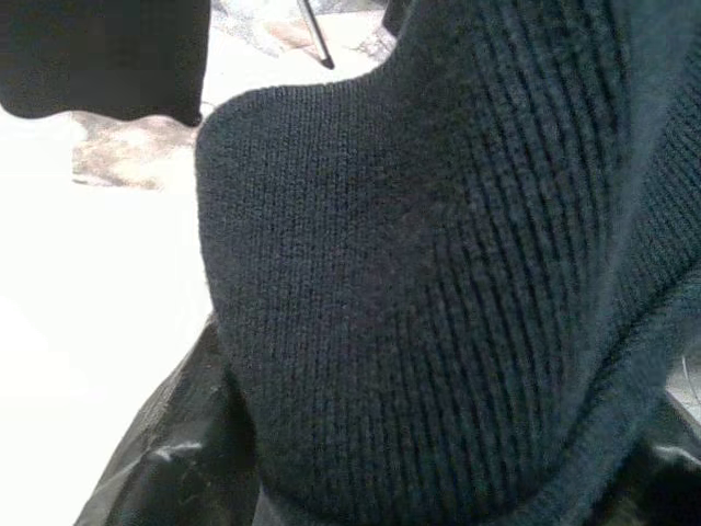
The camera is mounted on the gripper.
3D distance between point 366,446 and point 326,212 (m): 0.033
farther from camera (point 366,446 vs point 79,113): point 79,113
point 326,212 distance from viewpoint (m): 0.066
